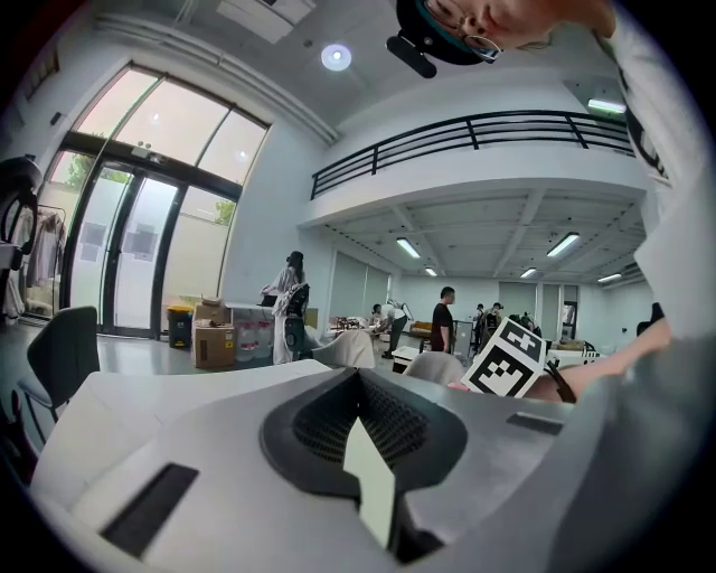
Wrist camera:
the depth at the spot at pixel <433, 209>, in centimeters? 255.0 cm
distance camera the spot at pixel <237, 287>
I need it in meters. 2.468 m
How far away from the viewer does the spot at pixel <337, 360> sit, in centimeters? 118.4 cm
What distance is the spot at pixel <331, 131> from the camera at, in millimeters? 3103 mm
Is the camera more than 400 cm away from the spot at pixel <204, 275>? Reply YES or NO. NO
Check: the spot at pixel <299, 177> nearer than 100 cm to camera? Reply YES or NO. NO
